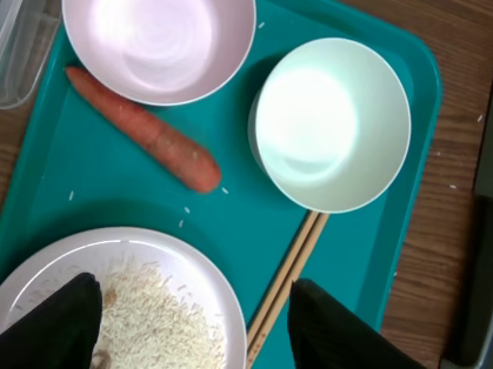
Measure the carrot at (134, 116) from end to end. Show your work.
Actual span ≈ 12.6 cm
Opposite edges: (74, 67), (217, 185)
Span in pixels = sqrt((217 - 74)^2 + (185 - 67)^2) = 185 px
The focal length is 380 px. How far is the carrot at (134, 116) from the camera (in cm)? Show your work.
Depth = focal length * actual span / span in pixels = 380 * 12.6 / 185 = 25.9 cm
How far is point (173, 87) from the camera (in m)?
0.274
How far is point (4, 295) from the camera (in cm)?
24.9
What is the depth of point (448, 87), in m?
0.340
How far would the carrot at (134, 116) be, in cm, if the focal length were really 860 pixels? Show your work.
Depth = focal length * actual span / span in pixels = 860 * 12.6 / 185 = 58.6 cm
